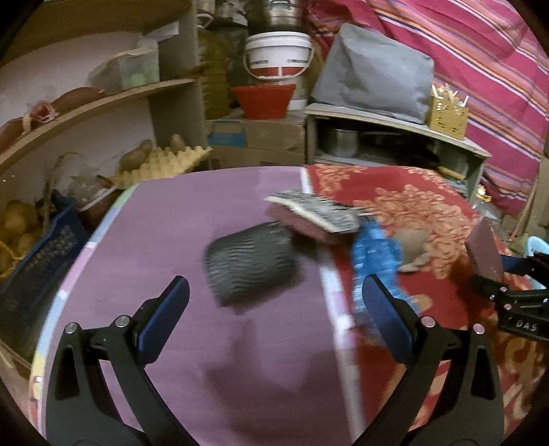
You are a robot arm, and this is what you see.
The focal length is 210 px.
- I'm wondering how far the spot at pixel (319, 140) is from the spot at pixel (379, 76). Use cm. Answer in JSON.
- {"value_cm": 37}
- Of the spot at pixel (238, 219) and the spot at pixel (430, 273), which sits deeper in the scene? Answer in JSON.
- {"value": "spot at pixel (238, 219)"}
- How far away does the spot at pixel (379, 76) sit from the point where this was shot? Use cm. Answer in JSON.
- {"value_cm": 57}
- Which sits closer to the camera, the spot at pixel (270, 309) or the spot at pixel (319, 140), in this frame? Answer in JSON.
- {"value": "spot at pixel (270, 309)"}
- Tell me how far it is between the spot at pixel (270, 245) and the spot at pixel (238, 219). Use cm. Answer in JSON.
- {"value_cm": 12}
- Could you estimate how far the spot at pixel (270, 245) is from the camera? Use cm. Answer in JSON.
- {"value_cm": 17}
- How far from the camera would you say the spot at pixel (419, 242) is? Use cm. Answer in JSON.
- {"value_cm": 17}
